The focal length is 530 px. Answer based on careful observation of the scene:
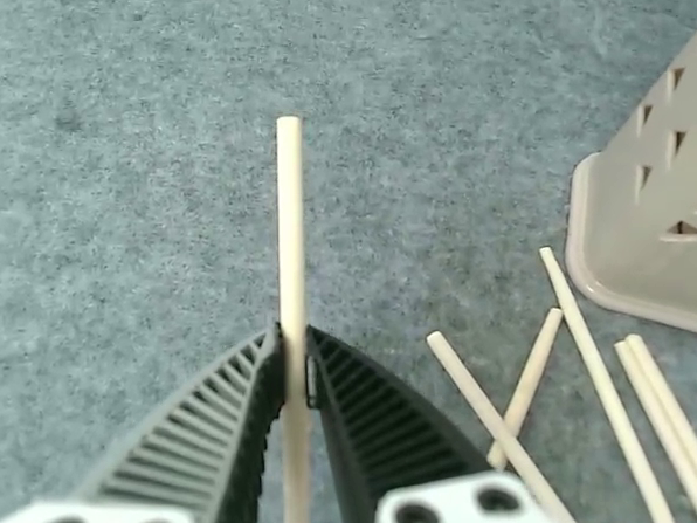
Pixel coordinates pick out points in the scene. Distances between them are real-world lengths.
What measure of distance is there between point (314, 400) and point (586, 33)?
24.8 cm

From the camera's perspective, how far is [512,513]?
7.4 cm

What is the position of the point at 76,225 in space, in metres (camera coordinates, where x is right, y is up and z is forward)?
(-0.102, 0.014, 0.199)

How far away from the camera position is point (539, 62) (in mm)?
257

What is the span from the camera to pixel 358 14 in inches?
10.33

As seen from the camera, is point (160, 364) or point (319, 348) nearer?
point (319, 348)

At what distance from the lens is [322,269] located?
19.8 centimetres

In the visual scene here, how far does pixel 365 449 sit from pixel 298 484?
54mm

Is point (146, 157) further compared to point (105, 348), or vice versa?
point (146, 157)

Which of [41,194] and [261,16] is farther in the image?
[261,16]

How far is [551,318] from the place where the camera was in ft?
0.636

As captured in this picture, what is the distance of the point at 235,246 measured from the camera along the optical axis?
19.9 cm

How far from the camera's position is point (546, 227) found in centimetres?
21.4

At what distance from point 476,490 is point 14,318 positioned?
0.169 meters

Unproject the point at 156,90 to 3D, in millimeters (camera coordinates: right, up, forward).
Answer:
(-84, 74, 230)

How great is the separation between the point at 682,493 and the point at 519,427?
56mm

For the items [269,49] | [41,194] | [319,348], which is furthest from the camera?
[269,49]

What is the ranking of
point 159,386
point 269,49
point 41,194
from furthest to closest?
point 269,49 → point 41,194 → point 159,386

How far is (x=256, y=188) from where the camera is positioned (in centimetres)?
21.1

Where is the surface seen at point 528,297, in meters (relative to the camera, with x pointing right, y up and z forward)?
(0.067, -0.014, 0.199)

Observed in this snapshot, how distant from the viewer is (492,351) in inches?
7.41

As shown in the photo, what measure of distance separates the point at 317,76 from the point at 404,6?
0.066 m

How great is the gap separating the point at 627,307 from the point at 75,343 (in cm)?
19.5
